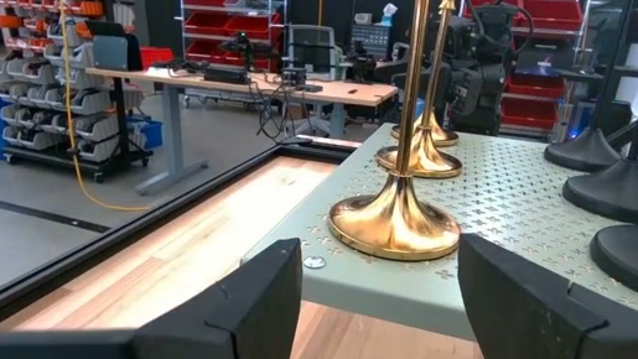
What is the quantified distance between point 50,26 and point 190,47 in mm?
2446

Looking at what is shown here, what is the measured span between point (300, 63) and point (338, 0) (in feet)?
3.833

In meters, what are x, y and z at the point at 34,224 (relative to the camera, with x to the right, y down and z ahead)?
(-1.511, 0.241, 2.223)

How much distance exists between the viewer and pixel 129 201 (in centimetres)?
256.2

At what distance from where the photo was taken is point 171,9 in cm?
496.5

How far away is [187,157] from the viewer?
3.375 metres

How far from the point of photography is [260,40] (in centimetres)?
475.6

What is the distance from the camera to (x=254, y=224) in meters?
0.537

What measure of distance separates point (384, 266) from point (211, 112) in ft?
16.404

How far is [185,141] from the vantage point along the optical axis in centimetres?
376.7

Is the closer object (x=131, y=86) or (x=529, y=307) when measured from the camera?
(x=529, y=307)

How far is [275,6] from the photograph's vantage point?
4.729 m

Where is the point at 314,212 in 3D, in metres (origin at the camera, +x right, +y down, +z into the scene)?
(-0.002, 0.018, 0.221)

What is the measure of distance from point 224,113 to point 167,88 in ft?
7.404

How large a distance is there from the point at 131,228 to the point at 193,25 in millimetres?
5001

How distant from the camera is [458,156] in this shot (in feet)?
1.146

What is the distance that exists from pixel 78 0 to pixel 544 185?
2.944m

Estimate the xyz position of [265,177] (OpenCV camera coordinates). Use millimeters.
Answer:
(-90, -3, 700)

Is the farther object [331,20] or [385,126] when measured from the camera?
[331,20]

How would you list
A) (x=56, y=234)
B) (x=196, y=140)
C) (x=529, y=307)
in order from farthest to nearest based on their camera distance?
(x=196, y=140)
(x=56, y=234)
(x=529, y=307)

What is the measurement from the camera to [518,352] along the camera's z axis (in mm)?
73

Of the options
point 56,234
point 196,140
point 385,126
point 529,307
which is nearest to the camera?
point 529,307
